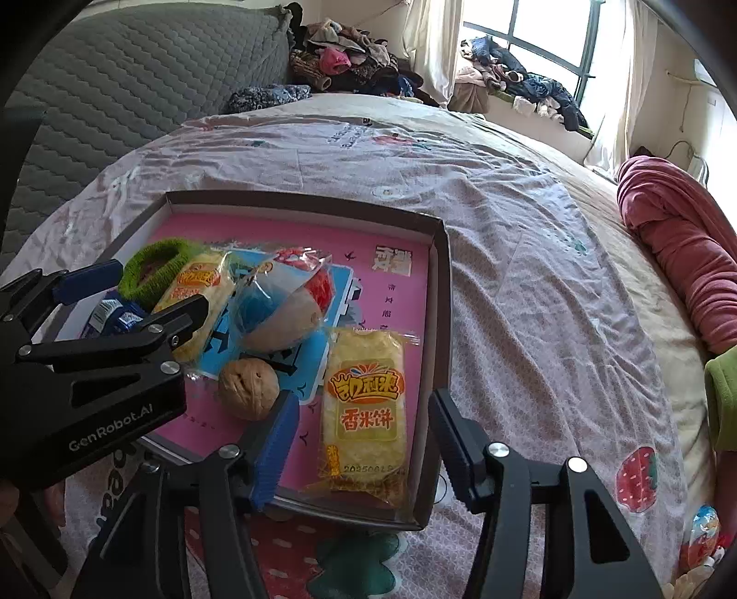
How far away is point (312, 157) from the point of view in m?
0.345

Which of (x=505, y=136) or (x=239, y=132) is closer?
(x=239, y=132)

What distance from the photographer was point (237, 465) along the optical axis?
67mm

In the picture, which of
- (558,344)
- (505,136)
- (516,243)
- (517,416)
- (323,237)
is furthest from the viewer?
(505,136)

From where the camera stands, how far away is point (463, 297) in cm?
21.3

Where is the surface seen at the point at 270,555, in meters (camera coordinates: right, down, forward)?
(-0.047, 0.114, 0.097)

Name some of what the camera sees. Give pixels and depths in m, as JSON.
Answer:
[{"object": "walnut", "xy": [248, 388], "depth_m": 0.126}]

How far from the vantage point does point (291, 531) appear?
0.108 m

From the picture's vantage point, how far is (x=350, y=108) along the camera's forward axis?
750 millimetres

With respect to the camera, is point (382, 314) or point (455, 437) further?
point (382, 314)

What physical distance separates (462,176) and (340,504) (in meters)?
0.394

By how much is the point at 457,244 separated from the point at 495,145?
66.9 cm

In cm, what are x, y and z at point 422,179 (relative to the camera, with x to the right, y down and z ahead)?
(7.2, -18.3, 32.4)

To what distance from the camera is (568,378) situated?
17.2 cm

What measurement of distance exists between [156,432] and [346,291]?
16.2cm

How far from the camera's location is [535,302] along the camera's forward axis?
21.7 centimetres

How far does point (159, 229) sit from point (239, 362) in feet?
0.757

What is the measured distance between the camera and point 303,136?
426 mm
